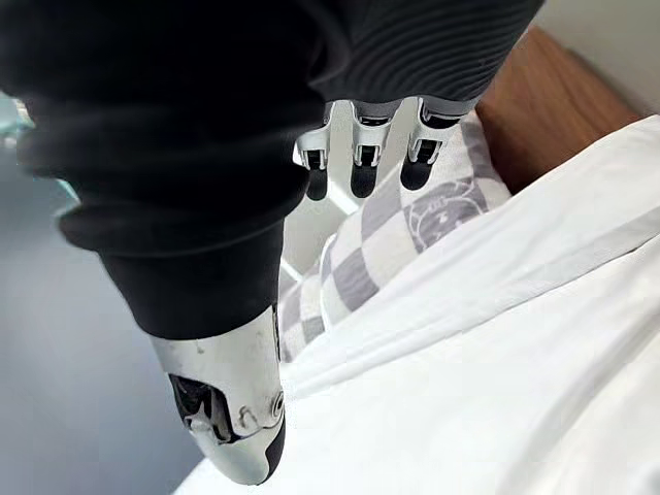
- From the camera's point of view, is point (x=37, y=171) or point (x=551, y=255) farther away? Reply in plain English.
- Point (x=551, y=255), by depth.
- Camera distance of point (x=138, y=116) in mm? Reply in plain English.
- That's 43 millimeters.
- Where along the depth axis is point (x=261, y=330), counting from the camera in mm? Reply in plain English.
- It's about 74 millimeters away.
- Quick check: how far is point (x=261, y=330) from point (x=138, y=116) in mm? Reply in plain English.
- It's about 49 millimeters.
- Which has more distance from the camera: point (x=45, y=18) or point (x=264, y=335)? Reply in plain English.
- Point (x=264, y=335) is further.
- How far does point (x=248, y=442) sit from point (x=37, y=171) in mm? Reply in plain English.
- Estimated: 75 millimeters.
